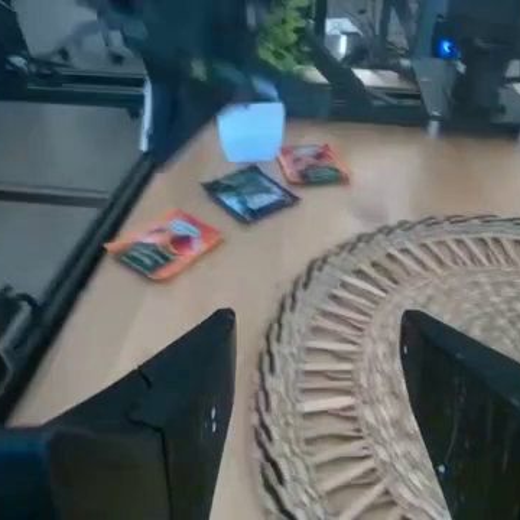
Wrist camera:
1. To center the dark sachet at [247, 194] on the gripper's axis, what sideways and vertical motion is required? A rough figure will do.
left 43 millimetres, down 38 millimetres
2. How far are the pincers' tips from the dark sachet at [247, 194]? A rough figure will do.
335 millimetres
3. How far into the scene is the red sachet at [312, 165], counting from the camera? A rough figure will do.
476 millimetres
